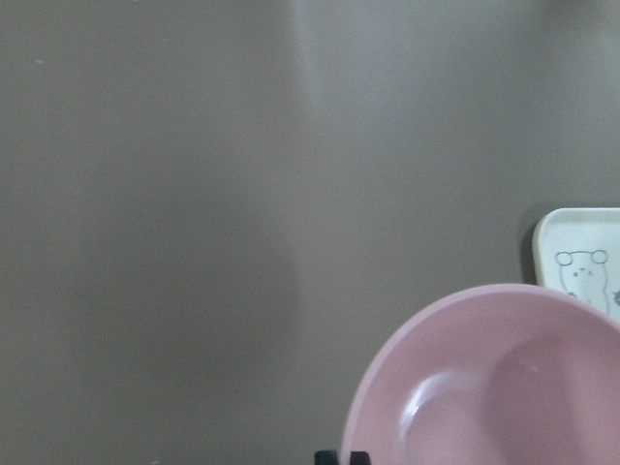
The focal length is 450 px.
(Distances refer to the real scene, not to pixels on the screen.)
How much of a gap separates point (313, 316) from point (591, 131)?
329 mm

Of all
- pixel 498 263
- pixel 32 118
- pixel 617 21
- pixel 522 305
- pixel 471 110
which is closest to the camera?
pixel 522 305

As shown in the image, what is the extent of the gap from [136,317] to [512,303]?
211 millimetres

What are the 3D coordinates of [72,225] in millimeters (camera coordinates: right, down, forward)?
(-145, -6, 273)

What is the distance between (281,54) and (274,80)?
2.3cm

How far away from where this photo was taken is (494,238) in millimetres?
368

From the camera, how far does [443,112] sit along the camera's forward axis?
1.237ft

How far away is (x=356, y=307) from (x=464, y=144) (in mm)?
170

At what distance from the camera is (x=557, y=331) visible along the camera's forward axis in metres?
0.196

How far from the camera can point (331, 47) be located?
35.6cm

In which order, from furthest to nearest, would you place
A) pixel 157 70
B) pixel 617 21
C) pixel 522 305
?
pixel 617 21
pixel 157 70
pixel 522 305

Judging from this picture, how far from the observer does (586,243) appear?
39.4 centimetres

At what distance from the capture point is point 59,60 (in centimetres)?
29.0

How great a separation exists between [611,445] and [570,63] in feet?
1.232

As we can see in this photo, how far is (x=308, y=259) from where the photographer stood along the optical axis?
315 millimetres

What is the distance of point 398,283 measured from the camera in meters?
0.333

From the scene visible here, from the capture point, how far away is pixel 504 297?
18.8 cm

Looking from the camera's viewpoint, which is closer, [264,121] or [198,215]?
[198,215]

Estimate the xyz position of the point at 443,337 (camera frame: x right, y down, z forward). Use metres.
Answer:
(0.058, 0.045, 0.196)

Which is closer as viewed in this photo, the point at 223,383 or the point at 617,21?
the point at 223,383

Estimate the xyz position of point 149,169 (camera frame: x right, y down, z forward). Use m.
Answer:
(-0.105, -0.043, 0.294)

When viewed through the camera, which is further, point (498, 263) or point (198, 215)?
point (498, 263)

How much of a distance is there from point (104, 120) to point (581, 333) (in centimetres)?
29.3
